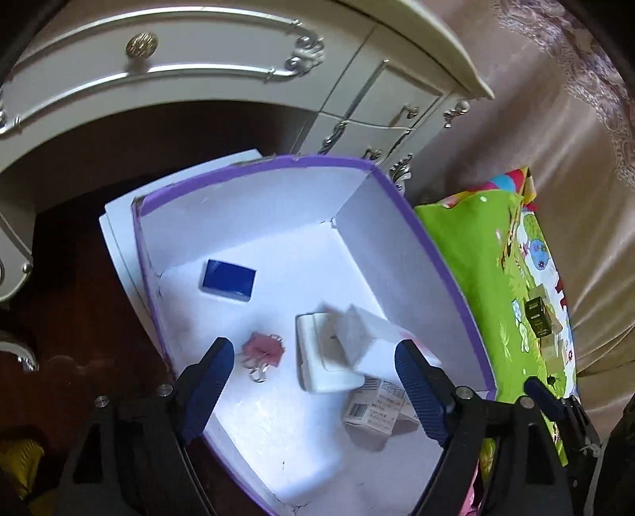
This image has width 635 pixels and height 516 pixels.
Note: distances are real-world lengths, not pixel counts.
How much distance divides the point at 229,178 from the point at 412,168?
0.722 meters

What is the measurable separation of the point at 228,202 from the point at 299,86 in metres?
0.167

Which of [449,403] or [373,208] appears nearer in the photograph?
[449,403]

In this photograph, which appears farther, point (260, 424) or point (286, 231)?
point (286, 231)

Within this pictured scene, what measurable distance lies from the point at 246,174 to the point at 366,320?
0.513 ft

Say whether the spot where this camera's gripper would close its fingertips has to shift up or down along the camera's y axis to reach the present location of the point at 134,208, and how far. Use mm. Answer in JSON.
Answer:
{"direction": "up", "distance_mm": 75}

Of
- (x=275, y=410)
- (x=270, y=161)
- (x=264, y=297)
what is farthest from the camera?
(x=264, y=297)

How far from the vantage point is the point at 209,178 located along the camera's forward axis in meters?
0.157

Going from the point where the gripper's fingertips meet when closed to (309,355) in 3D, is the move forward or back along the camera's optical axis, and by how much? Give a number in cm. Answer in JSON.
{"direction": "forward", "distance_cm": 9.8}

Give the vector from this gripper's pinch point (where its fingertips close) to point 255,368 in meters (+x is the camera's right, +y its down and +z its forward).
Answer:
(-0.055, 0.056, 0.091)

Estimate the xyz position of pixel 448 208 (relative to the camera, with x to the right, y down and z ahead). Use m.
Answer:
(0.172, -0.083, 0.270)

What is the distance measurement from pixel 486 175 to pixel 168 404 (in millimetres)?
782

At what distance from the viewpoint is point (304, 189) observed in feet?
0.782

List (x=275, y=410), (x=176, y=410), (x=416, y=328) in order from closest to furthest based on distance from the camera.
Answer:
(x=176, y=410) → (x=275, y=410) → (x=416, y=328)

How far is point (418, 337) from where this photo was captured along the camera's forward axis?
27.6cm

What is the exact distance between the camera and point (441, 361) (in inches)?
9.92

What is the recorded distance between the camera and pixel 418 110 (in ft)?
1.020

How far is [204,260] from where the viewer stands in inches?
9.31

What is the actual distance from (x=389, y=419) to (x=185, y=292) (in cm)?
24.5

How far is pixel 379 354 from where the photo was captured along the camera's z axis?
0.187 meters

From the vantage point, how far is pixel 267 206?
232 mm

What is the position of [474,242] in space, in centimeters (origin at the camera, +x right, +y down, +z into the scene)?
(18.8, -3.7, 23.9)

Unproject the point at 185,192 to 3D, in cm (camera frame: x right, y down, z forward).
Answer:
(-9.0, -5.7, 14.9)

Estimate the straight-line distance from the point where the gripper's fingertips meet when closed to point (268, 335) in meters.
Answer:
0.120

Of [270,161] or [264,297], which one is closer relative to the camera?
[270,161]

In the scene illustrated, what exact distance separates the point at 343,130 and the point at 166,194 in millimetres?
270

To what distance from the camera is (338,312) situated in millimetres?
284
